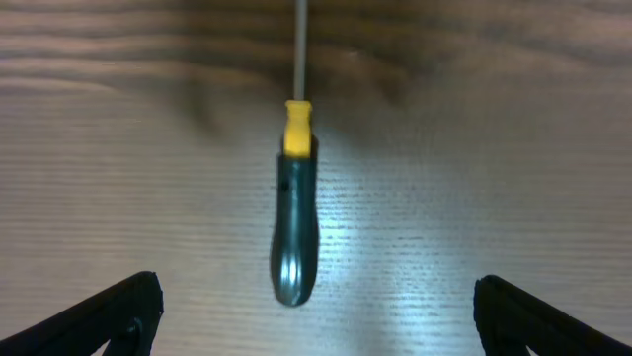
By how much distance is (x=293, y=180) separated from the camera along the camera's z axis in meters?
0.141

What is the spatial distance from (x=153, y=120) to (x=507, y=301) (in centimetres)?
15.4

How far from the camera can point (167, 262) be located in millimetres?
173

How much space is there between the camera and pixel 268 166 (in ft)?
0.503

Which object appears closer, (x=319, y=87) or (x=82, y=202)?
(x=319, y=87)

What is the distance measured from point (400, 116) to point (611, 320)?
6.29 inches

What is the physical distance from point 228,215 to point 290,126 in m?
0.059

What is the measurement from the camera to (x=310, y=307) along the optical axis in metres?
0.177

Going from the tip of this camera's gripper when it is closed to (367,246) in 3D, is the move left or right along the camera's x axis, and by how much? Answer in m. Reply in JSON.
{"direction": "right", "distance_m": 0.026}

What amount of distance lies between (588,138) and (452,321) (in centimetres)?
11.2

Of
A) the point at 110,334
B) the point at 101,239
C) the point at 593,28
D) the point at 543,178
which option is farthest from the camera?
the point at 101,239

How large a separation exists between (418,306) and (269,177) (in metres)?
0.106

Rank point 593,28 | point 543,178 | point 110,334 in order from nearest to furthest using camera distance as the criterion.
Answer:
point 110,334, point 593,28, point 543,178

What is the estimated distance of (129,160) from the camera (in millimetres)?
156

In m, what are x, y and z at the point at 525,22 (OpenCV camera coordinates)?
(0.084, -0.063, 0.129)

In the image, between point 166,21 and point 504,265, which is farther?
point 504,265

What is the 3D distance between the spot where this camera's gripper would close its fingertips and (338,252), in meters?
0.071

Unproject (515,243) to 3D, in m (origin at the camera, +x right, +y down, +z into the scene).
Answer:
(0.098, 0.033, 0.159)

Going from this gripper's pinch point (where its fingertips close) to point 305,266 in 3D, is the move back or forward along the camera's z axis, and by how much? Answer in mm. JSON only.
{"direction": "forward", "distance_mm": 58}

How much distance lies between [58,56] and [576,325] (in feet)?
0.671

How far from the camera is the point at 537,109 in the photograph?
0.139 metres

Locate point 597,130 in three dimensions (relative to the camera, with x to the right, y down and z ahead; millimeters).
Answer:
(123, -21, 140)

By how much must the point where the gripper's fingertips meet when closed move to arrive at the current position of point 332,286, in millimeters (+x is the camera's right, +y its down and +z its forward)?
(8, 24, 77)

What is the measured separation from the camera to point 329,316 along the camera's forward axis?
17.8 cm

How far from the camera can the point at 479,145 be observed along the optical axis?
145 millimetres

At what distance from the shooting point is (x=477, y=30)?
130mm

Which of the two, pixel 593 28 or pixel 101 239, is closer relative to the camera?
pixel 593 28
